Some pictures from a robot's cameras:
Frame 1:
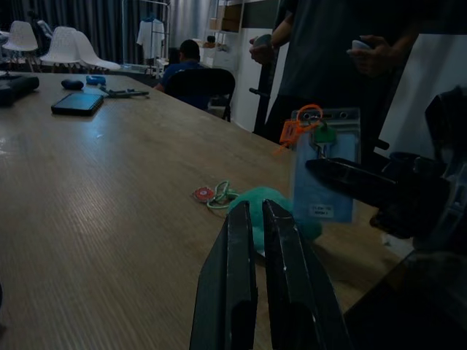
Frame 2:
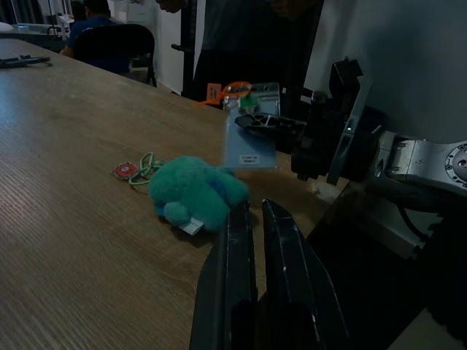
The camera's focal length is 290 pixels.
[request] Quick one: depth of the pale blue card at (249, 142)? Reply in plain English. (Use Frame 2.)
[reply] Somewhere near 31.1 cm.
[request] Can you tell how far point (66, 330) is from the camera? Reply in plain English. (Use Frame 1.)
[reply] Roughly 19.4 cm.
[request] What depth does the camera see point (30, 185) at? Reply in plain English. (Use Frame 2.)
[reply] Estimated at 30.3 cm.
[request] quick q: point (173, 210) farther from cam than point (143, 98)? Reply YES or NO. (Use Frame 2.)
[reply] NO
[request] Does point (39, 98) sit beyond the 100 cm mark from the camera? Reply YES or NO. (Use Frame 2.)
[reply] NO
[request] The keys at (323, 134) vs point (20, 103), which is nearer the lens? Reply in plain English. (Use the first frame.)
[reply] The nearer one is the keys at (323, 134).
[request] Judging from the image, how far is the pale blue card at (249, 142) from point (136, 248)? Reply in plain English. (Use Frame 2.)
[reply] It comes to 15.2 cm.
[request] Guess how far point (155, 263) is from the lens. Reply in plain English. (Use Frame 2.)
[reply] The depth is 23.6 cm.
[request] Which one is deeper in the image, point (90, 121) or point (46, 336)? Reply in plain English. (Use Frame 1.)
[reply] It would be point (90, 121).
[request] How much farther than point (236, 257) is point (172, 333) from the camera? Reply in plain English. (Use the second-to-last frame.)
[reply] Depth difference is 12.8 cm.
